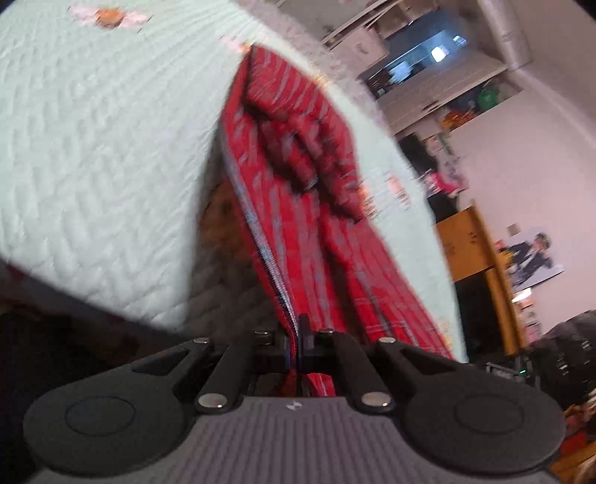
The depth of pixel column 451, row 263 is 138.1 centimeters.
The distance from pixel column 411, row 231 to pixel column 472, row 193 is 170.7 centimeters.
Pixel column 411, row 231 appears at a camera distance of 67.8 centimeters.
